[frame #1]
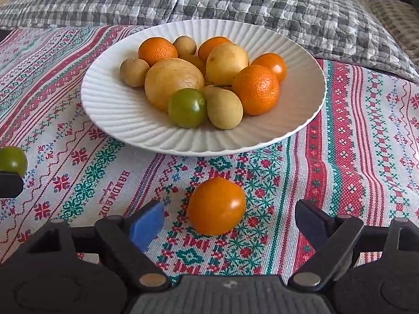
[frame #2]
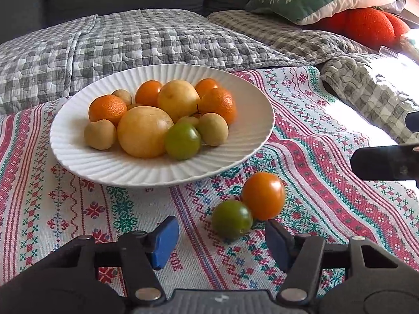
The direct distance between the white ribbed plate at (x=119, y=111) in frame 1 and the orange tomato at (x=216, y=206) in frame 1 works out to 4.2 in.
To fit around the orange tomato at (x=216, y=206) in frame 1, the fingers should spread 1.3 in.
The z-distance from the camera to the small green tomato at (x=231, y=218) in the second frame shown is 6.3 in.
